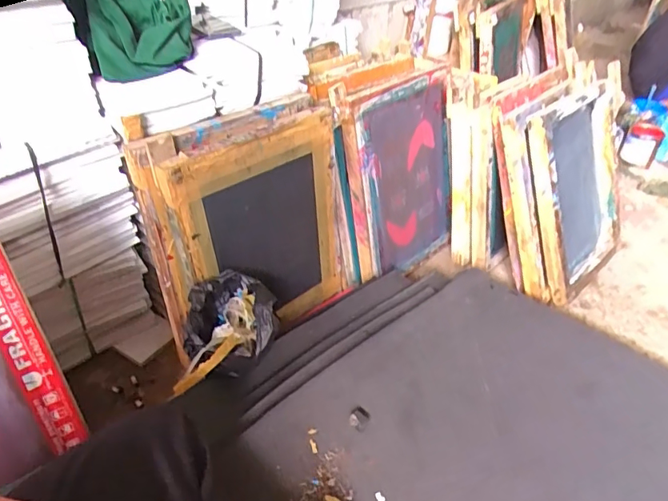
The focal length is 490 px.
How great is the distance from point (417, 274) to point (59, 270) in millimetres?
795

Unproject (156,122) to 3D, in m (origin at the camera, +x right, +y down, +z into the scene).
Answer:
(-0.285, -0.204, 0.776)

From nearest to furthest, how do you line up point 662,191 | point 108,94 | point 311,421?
point 311,421 → point 108,94 → point 662,191

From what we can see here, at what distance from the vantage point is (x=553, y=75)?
114.3 centimetres

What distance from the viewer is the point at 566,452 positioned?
28.20 inches

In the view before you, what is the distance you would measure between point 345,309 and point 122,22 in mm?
628

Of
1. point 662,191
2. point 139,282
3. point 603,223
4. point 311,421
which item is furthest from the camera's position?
point 662,191

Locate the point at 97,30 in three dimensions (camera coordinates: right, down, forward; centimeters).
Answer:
(-39.2, -36.5, 79.8)

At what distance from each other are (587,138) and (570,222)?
0.197m

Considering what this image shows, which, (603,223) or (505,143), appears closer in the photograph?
(505,143)

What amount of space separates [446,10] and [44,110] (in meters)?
1.378

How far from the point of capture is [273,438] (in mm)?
696

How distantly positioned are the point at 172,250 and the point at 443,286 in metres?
0.535

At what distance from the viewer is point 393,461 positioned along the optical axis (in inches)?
27.36

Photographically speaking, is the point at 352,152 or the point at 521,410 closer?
the point at 521,410

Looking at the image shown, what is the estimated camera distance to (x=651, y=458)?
0.705m

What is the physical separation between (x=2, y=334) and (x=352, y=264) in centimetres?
70.1

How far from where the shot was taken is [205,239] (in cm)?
83.7

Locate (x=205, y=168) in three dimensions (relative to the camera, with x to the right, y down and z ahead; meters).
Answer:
(-0.202, -0.129, 0.762)

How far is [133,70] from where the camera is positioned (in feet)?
2.620

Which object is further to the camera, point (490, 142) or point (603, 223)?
point (603, 223)

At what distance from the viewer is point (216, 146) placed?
77.1 centimetres

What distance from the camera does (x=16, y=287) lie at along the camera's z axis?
0.621 meters
